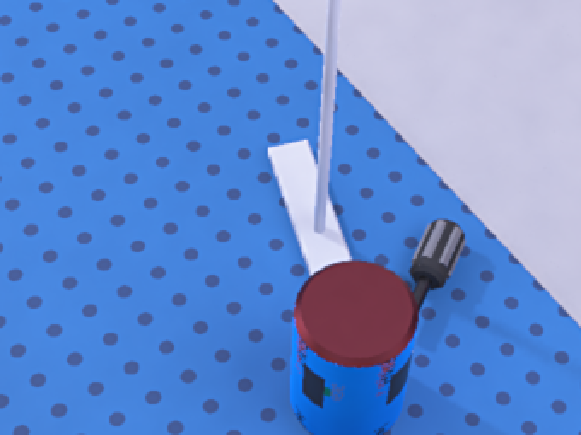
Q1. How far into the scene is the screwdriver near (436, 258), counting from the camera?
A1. 94.0 centimeters

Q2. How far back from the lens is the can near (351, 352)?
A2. 80.2 centimeters

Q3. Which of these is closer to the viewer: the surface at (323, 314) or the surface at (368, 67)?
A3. the surface at (323, 314)

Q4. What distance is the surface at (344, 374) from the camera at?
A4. 80.9 centimeters

